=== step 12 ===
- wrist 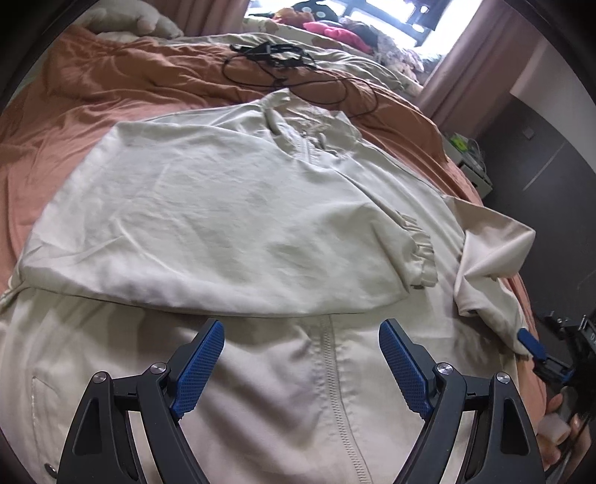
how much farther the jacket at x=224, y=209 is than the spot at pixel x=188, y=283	55mm
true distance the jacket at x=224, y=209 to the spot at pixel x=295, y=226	74mm
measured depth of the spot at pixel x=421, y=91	1027mm
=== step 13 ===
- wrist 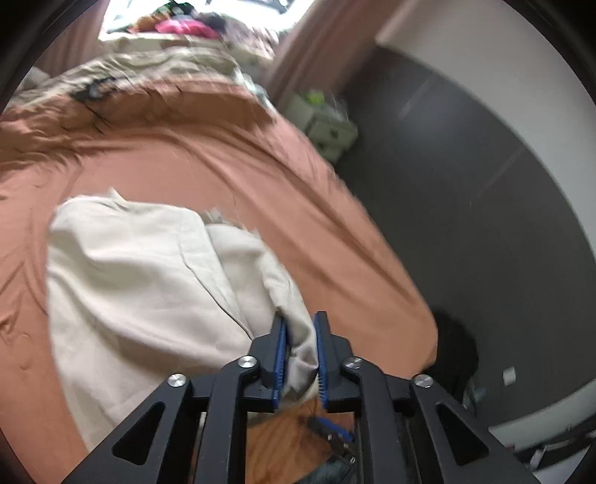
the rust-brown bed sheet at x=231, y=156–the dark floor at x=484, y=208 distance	1270mm
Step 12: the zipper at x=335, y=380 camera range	158mm
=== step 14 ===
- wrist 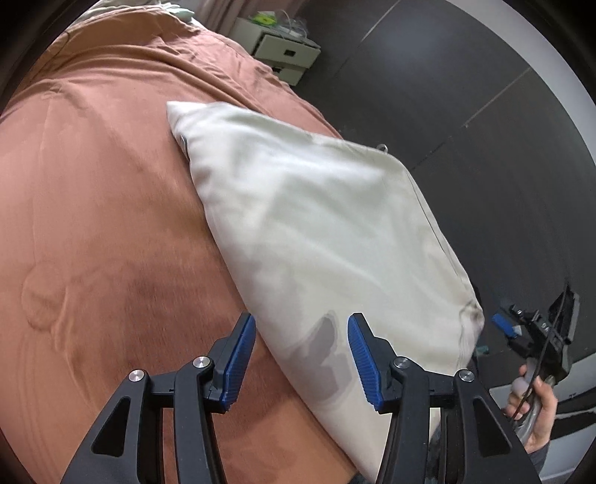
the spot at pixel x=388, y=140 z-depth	1016mm
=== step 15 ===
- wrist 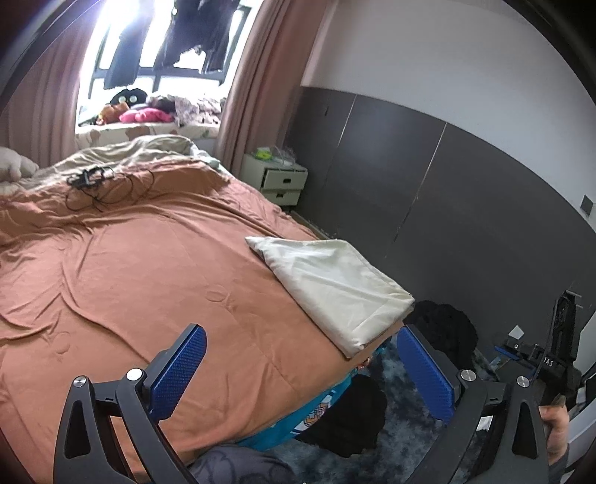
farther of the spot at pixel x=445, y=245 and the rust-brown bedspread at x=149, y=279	The spot at pixel x=445, y=245
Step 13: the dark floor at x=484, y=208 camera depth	939mm
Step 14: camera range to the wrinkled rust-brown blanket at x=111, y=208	141mm
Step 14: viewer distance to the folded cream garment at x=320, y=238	162mm
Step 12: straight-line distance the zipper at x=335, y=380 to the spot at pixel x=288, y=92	455mm
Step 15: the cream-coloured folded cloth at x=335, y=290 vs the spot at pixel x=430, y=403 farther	The cream-coloured folded cloth at x=335, y=290
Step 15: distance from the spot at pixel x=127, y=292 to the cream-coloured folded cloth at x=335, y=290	498mm
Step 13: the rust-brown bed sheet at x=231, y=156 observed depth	535mm
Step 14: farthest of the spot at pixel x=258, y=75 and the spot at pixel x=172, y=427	The spot at pixel x=258, y=75
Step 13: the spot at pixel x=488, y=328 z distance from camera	973mm
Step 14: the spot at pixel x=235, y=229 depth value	141mm
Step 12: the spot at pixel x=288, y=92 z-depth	351mm
